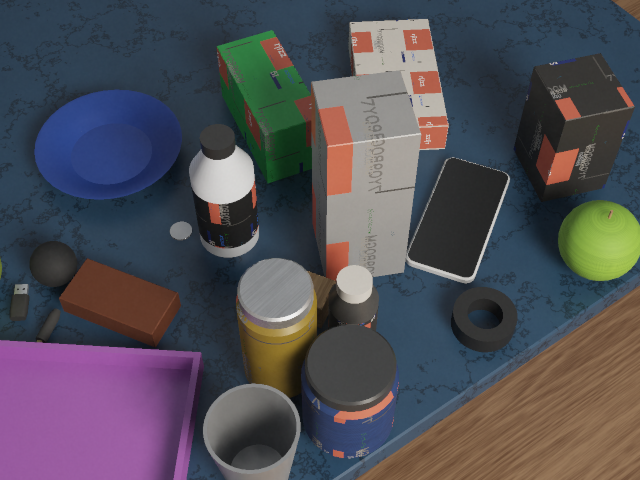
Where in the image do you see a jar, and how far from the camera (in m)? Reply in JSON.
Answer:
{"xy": [276, 322], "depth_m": 0.724}

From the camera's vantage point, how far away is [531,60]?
42.29 inches

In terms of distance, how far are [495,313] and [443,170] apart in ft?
0.56

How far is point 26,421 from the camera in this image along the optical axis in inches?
32.00

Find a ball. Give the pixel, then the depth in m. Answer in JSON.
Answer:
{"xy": [53, 263], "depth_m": 0.865}

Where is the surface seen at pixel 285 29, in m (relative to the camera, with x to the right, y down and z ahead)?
(-0.040, -0.243, 1.104)

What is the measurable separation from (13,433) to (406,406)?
1.097 ft

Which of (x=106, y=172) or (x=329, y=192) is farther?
(x=106, y=172)

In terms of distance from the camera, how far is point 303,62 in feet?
3.52

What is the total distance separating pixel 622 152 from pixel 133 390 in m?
0.55

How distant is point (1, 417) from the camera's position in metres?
0.81

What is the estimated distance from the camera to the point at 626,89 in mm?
1047

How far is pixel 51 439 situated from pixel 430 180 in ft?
1.45

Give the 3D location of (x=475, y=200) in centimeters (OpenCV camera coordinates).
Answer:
(15.4, -3.9, 94.6)

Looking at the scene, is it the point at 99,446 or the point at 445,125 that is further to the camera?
the point at 445,125

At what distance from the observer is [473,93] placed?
104.4cm

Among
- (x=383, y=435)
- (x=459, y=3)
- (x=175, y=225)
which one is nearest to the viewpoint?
(x=383, y=435)

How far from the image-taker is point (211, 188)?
2.742ft

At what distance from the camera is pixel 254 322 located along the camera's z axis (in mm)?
732
